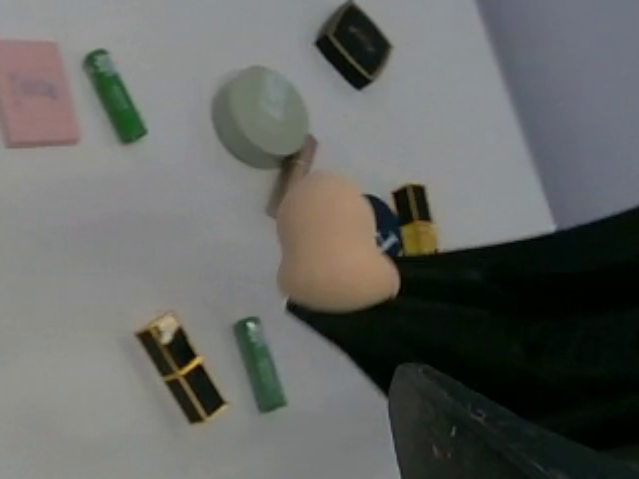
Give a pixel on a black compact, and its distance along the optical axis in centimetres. (357,41), 73.1 cm
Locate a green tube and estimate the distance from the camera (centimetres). (117,95), 54.0 cm
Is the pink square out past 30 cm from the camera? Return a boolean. True
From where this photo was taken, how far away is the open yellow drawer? Not visible
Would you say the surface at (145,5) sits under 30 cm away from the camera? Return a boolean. False
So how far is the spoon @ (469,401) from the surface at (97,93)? Not visible
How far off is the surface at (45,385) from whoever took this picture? 45.5 cm
